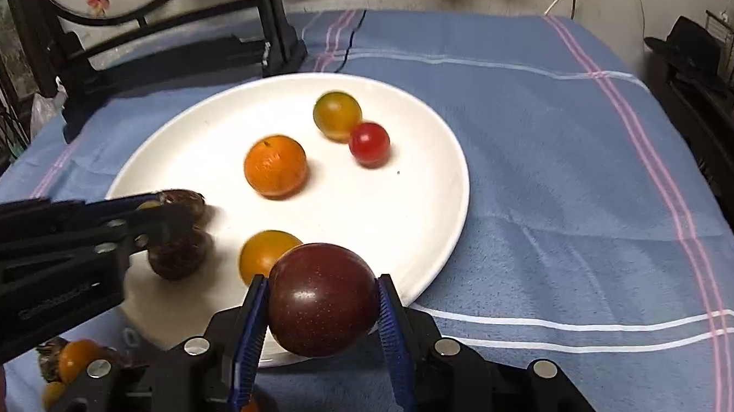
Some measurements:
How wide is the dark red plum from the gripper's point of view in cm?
3.5 cm.
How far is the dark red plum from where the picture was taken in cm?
9.6 cm.
